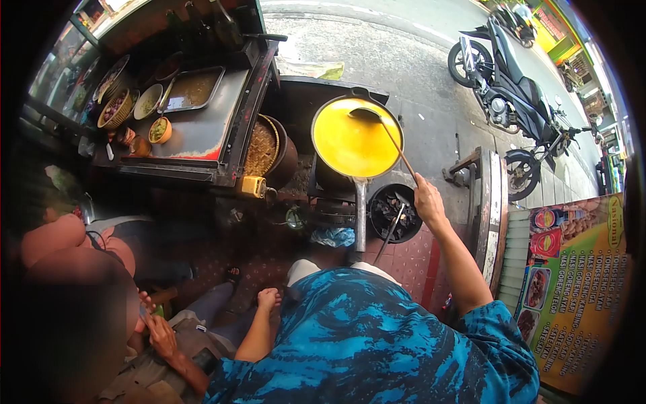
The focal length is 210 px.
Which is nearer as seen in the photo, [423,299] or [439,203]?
[439,203]

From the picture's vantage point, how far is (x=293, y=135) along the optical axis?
1.221m

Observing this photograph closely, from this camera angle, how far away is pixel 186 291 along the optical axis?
117.5 centimetres

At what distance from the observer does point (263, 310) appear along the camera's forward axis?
543mm

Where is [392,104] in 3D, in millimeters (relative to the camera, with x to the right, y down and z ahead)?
(576, -866, 1526)

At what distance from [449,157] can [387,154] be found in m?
1.185

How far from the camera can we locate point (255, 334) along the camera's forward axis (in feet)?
1.401

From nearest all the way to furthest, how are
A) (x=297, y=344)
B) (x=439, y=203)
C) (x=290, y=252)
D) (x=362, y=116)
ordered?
(x=297, y=344)
(x=439, y=203)
(x=362, y=116)
(x=290, y=252)

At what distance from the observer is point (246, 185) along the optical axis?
0.515 meters

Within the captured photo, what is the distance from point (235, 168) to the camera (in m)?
0.500

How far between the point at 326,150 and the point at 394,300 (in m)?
0.525

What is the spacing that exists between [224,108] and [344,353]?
65.5 centimetres

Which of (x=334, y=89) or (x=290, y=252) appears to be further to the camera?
(x=290, y=252)

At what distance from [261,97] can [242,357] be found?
0.785 m

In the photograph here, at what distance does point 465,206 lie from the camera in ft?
4.545

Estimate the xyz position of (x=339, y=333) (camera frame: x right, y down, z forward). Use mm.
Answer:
(21, 164, 230)

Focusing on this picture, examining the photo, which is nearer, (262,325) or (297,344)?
(297,344)

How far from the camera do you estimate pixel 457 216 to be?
138.3 centimetres

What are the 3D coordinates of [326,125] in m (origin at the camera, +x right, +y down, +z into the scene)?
(0.011, -0.288, 0.694)

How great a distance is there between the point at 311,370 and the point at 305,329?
75mm

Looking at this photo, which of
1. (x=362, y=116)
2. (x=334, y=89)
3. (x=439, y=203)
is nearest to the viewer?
(x=439, y=203)

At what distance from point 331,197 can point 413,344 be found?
32.03 inches

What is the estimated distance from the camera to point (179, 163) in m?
0.498
